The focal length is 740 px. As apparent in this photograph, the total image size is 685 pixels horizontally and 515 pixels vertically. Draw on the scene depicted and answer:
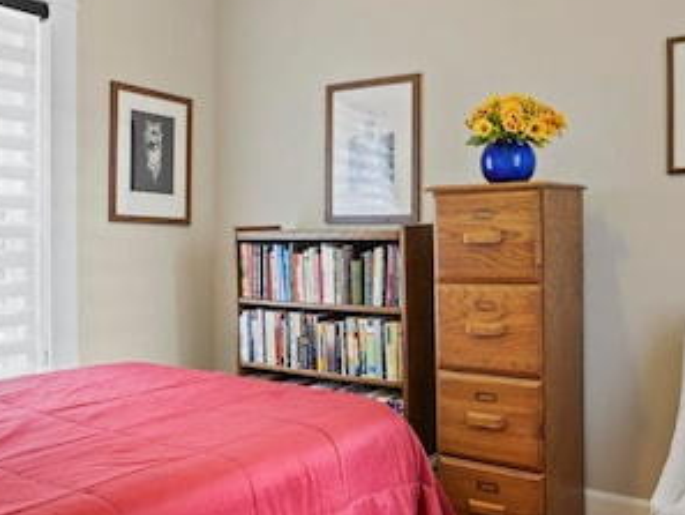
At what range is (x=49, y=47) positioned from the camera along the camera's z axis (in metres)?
3.11

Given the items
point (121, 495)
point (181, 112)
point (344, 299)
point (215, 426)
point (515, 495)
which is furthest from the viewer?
point (181, 112)

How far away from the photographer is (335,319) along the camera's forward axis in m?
3.22

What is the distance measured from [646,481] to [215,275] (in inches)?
89.5

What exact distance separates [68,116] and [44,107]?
106 mm

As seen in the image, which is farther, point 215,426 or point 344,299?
point 344,299

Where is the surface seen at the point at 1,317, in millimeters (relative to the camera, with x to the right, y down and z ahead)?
(-1379, 240, 2982)

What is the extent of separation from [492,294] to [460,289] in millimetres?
124

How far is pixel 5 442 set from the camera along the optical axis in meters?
1.83

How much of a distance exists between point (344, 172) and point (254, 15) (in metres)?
1.02

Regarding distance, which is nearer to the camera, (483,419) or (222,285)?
(483,419)

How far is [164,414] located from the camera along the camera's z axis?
2.11 meters

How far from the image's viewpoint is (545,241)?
245cm

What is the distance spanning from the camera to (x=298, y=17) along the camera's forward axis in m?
3.63

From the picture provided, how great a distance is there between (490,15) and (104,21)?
5.66 ft

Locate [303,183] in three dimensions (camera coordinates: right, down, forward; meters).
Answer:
(-0.19, -0.37, 3.63)

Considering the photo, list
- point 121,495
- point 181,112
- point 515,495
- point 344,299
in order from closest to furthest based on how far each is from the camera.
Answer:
1. point 121,495
2. point 515,495
3. point 344,299
4. point 181,112

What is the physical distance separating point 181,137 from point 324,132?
750mm

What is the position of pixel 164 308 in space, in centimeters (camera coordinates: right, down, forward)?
(-88, 25, 366)

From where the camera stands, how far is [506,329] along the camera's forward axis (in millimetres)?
2511

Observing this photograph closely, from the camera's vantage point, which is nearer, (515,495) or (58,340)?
(515,495)

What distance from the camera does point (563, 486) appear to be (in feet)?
8.59

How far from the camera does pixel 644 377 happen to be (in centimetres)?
276
